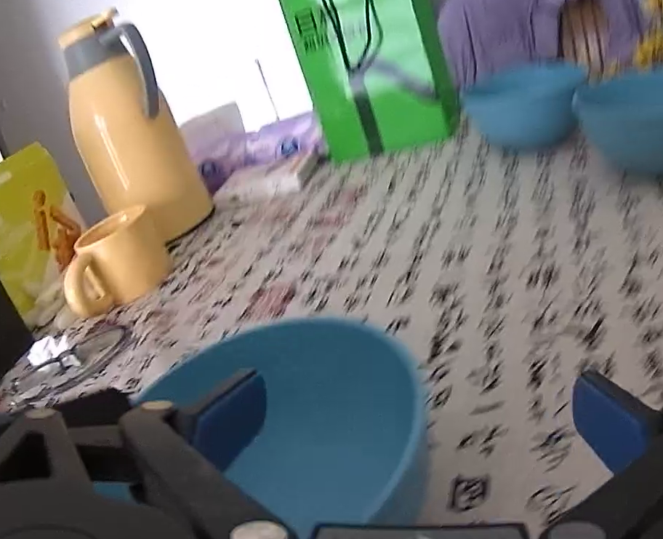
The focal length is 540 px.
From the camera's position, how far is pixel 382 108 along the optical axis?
0.69 m

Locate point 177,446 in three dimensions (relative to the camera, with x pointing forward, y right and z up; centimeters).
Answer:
(8.1, -2.5, -2.8)

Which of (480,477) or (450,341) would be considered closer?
(480,477)

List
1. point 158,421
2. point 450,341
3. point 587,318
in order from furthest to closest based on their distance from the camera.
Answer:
point 450,341
point 587,318
point 158,421

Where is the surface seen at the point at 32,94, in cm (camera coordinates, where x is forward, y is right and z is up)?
(361.8, -240.1, 131.1)

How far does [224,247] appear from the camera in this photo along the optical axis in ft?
2.00

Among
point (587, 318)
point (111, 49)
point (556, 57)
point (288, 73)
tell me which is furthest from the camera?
point (288, 73)

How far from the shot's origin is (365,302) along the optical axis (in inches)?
15.85

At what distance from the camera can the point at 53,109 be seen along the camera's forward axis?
3.63 meters

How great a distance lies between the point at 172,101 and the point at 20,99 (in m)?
1.59

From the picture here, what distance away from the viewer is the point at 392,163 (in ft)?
2.19

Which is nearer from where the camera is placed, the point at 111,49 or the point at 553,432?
the point at 553,432

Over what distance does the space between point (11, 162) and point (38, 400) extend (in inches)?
14.31

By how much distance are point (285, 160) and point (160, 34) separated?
2809 mm

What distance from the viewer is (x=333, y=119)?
724 millimetres

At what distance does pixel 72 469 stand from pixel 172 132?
2.216ft

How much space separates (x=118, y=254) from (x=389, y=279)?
30.7 cm

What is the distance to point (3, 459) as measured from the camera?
7.3cm

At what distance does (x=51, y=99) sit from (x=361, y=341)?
4226 mm

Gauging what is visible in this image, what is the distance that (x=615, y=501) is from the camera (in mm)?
59

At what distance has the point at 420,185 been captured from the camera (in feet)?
1.86

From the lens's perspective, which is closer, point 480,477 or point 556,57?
point 480,477

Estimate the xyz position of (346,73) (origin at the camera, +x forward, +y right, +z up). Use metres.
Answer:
(0.685, 0.014, 0.258)
